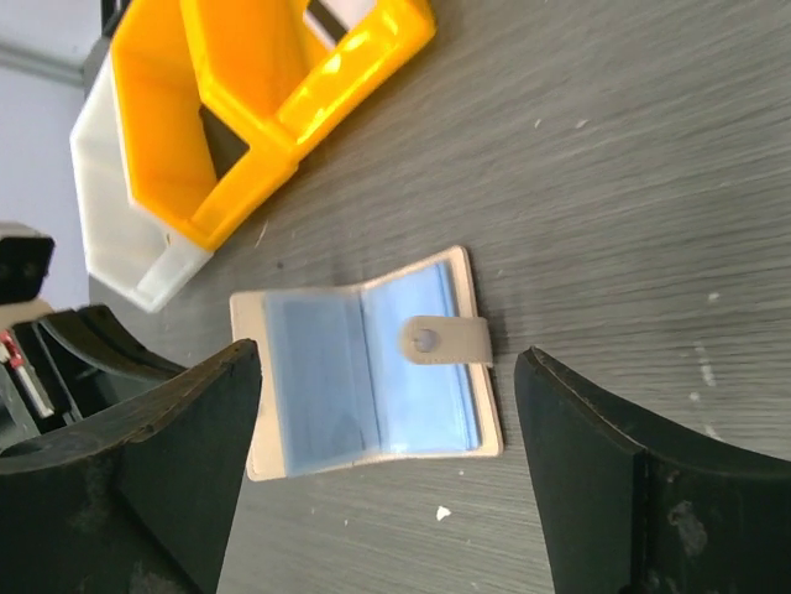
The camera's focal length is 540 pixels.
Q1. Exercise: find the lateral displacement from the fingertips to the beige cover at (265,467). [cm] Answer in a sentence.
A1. The lateral offset of the beige cover at (265,467) from the gripper fingertips is 6.4 cm to the left.

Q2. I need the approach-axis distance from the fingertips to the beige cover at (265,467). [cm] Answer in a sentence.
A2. The along-axis distance from the fingertips to the beige cover at (265,467) works out to 2.3 cm.

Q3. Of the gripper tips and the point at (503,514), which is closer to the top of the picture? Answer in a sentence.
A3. The gripper tips are nearer the top of the picture than the point at (503,514).

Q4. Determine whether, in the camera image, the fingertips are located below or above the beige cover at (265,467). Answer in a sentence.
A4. In the camera image, the fingertips are above the beige cover at (265,467).

